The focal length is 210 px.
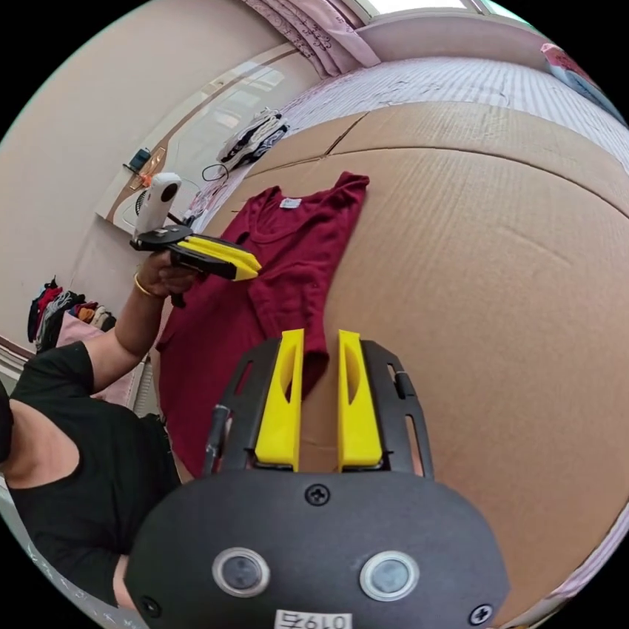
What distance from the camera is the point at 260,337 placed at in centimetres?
34.0

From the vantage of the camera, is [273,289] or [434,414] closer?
[434,414]

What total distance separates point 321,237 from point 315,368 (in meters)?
0.22

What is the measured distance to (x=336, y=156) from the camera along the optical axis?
19.38 inches

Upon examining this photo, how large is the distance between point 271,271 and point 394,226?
23.6 cm

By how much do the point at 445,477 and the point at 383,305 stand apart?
20.8 cm

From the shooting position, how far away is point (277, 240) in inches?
17.19

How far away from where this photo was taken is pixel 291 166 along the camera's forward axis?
0.64 m

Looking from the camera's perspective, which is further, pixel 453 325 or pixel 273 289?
pixel 273 289

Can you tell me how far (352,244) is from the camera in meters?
0.32

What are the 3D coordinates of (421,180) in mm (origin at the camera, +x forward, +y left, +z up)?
(296, -185, 239)

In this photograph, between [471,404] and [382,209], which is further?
[382,209]

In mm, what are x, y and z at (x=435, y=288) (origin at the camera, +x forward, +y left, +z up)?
(222, -144, 34)

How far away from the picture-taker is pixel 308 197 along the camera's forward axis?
0.45 m

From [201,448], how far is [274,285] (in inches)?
14.70

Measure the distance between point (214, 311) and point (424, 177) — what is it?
0.53m

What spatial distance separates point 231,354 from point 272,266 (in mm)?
192

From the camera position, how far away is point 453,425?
0.507 feet

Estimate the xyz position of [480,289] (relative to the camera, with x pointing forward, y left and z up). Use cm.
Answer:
(18.9, -18.7, 3.3)

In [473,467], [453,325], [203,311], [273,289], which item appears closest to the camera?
[473,467]

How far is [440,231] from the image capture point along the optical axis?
24.4cm

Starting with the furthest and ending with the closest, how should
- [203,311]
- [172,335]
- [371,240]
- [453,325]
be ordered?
1. [172,335]
2. [203,311]
3. [371,240]
4. [453,325]

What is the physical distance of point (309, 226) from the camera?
0.39 metres
